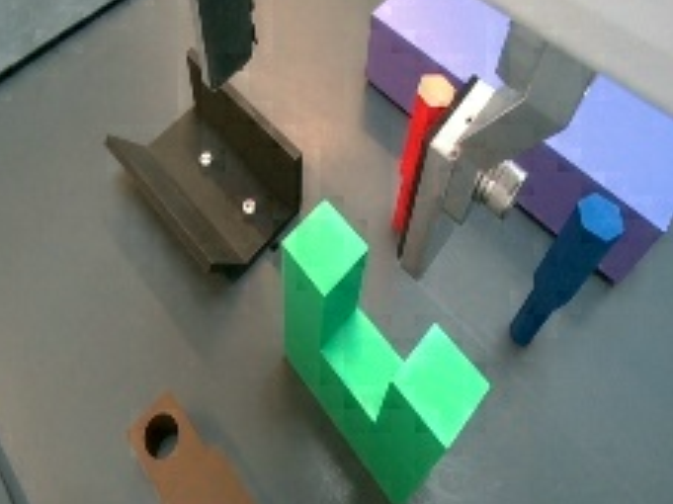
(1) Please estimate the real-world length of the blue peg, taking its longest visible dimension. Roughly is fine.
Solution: I make the blue peg about 4 inches.
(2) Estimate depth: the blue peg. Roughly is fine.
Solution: 10 inches from the camera.
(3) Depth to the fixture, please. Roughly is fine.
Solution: 14 inches or so.
